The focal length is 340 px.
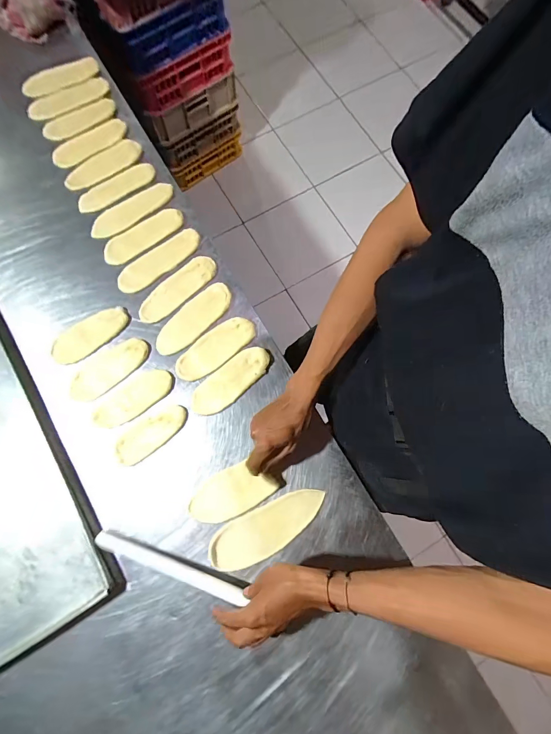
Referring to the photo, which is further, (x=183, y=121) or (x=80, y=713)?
(x=183, y=121)

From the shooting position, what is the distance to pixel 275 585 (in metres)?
0.440

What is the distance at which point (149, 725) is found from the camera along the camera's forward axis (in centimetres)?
50.2

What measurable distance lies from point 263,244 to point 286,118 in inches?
25.61

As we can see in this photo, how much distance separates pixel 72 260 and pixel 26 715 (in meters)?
0.775

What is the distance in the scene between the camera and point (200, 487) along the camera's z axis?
1.904 ft

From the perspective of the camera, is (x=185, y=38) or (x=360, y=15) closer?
(x=185, y=38)

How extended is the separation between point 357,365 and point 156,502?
1.356 feet

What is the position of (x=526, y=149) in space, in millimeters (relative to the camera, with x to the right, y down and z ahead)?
(150, -130, 200)

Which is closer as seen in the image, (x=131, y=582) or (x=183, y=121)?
(x=131, y=582)

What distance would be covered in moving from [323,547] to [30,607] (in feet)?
1.566

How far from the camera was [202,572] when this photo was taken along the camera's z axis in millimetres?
527

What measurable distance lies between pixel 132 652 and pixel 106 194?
2.706 ft

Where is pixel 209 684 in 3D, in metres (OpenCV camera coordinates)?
(-0.101, 0.489, 0.517)

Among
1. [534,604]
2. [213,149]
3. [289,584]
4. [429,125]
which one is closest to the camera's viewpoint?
[429,125]

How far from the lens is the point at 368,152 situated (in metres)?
2.062

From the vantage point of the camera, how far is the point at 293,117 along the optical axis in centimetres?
174.2

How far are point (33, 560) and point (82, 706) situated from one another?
9.01 inches

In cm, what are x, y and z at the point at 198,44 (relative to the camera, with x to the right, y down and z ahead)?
(-25.6, -107.5, 111.7)

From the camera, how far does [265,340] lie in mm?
639

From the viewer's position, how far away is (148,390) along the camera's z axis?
0.592 m

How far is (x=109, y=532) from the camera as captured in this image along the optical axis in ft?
1.841

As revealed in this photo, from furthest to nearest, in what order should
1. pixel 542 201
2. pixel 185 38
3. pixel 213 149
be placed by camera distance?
1. pixel 213 149
2. pixel 185 38
3. pixel 542 201
